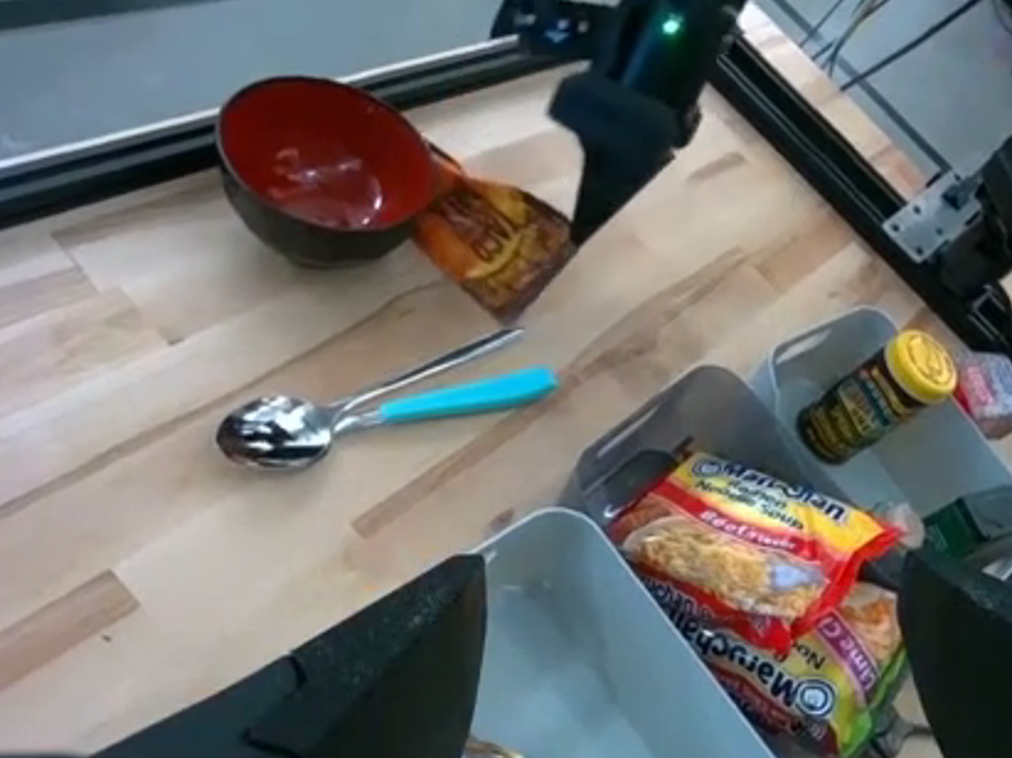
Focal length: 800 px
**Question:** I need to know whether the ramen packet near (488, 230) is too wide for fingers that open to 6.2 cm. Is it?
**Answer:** Yes

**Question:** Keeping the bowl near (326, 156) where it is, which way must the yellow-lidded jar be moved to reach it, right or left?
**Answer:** left

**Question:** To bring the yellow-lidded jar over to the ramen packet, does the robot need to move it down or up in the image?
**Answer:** up

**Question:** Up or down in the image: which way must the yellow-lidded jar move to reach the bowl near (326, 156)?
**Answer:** up

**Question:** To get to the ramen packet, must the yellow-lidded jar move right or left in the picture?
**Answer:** left

